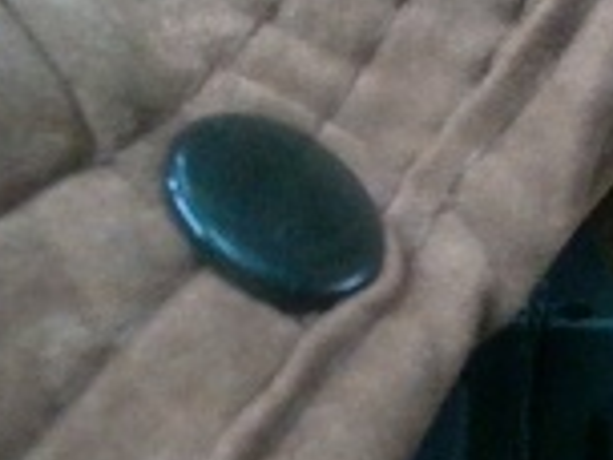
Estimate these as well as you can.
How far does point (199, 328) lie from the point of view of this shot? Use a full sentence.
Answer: The camera is separated from point (199, 328) by 2.7 in.
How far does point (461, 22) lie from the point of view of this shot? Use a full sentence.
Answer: The camera is separated from point (461, 22) by 3.6 in.
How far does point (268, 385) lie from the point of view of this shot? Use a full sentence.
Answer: The camera is separated from point (268, 385) by 2.6 in.
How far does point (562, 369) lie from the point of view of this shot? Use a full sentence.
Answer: The camera is separated from point (562, 369) by 3.1 in.
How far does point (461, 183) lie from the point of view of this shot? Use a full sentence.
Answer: The camera is separated from point (461, 183) by 3.3 in.
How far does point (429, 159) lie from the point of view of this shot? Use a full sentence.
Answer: The camera is separated from point (429, 159) by 3.4 in.
